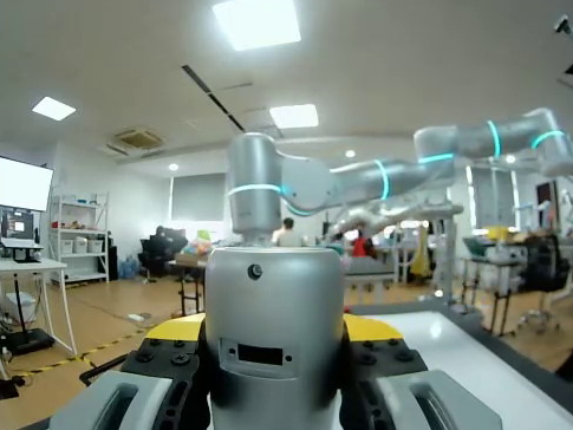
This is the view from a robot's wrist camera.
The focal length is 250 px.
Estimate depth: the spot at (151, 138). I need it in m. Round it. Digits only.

3.7

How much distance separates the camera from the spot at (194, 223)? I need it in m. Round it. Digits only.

5.3

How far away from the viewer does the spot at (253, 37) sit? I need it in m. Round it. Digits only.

1.7

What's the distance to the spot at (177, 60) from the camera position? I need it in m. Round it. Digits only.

1.9

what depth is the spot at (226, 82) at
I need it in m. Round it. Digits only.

2.4

